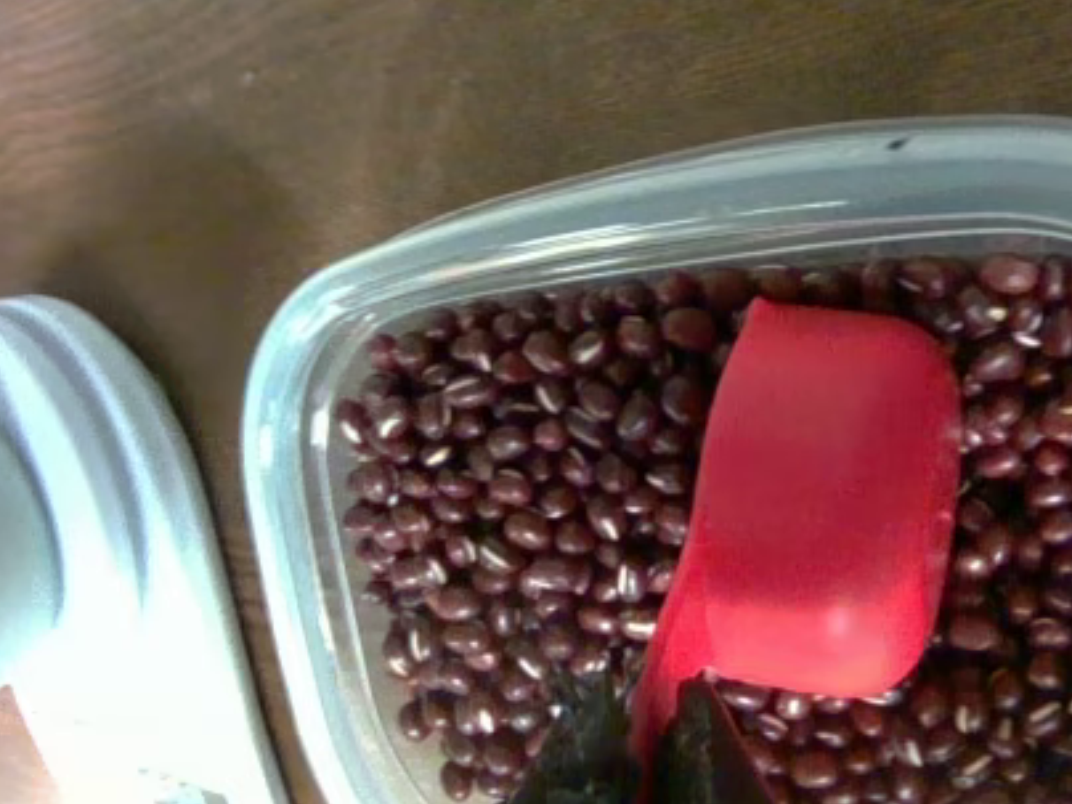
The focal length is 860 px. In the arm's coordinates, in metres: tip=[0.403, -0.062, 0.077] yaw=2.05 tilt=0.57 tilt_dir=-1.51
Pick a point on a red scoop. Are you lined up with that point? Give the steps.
Red scoop: pixel (802, 606)
Where the gripper would land: (887, 503)
Offset right in the picture ≈ 0.010 m, after correcting for the viewing angle (in raw pixels, the point is left of the landing spot)
Offset up in the picture ≈ 0.009 m, after correcting for the viewing angle (in raw pixels, the point is below the landing spot)
Picture right, in the arm's axes = (cos(yaw), sin(yaw)) = (cos(2.05), sin(2.05)) = (-0.461, 0.887)
Picture up, in the arm's axes = (-sin(yaw), cos(yaw)) = (-0.887, -0.461)
Move = offset right × picture right + offset up × picture up = 0.010 × (-0.461, 0.887) + 0.009 × (-0.887, -0.461) = (-0.013, 0.005) m
New position = tip + move = (0.403, -0.062) + (-0.013, 0.005) = (0.390, -0.057) m
Length of the move = √((-0.013)² + 0.005²) = 0.014 m
Lined up (within 0.02 m)? 0.014 < 0.02, so yes
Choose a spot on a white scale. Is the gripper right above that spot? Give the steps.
White scale: pixel (134, 685)
Where the gripper would land: (887, 503)
Offset right in the picture ≈ -0.255 m
Offset up in the picture ≈ -0.107 m
Picture right, in the arm's axes = (cos(yaw), sin(yaw)) = (cos(2.05), sin(2.05)) = (-0.461, 0.887)
Picture up, in the arm's axes = (-sin(yaw), cos(yaw)) = (-0.887, -0.461)
Move = offset right × picture right + offset up × picture up = -0.255 × (-0.461, 0.887) + (-0.107) × (-0.887, -0.461) = (0.212, -0.177) m
New position = tip + move = (0.403, -0.062) + (0.212, -0.177) = (0.615, -0.239) m
Length of the move = √(0.212² + (-0.177)²) = 0.276 m
Lined up (within 0.02 m)? 0.276 ≥ 0.02, so no
